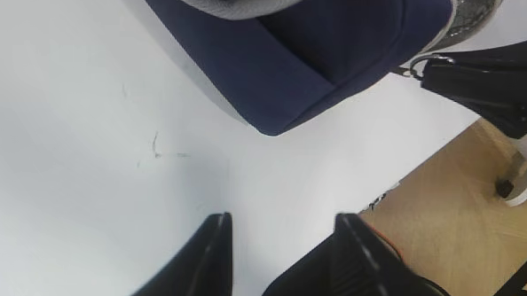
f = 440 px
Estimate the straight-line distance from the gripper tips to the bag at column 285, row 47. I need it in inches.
5.9

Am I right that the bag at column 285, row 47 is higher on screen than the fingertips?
yes

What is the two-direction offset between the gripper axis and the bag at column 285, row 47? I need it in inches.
0.1 to the right, then 1.2 up

